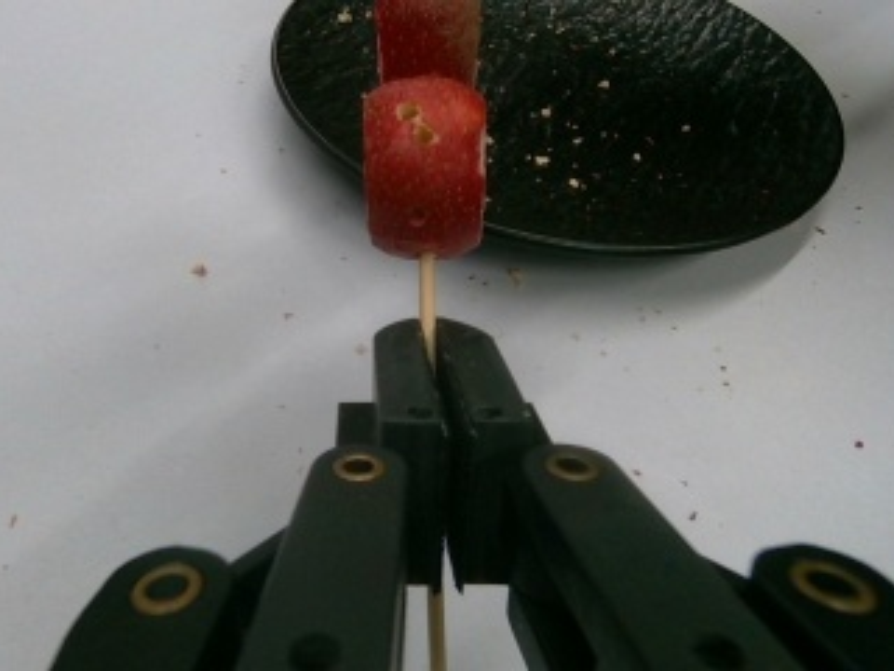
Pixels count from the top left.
1. Hey, how wide's the red fruit chunk at [423, 110] in m? Number only.
0.018
2. What's your best estimate of how long the red fruit chunk at [423, 110] is in m? Number only.
0.026
3. Of the thin wooden skewer at [426, 258] and the black plate at [666, 152], which has the smaller depth?
thin wooden skewer
